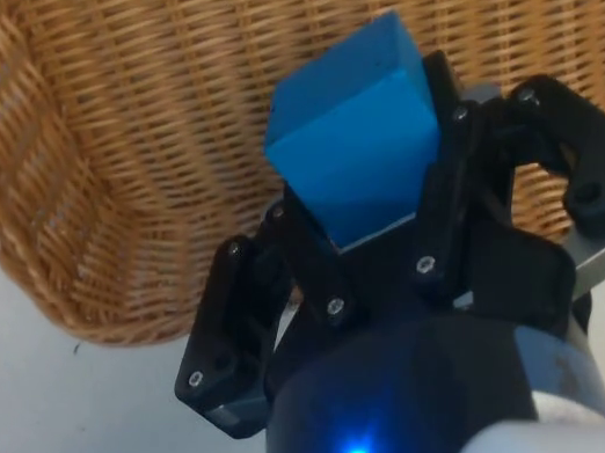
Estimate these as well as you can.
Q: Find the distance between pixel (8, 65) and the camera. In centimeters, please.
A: 27.1 centimeters.
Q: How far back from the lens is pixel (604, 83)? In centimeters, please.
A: 30.3 centimeters.
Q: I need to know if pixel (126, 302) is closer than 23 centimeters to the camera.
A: No.
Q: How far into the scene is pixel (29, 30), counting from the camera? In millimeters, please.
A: 276 millimeters.
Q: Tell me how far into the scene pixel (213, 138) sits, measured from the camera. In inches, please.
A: 12.0 inches.
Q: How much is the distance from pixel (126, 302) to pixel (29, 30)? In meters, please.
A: 0.121 meters.
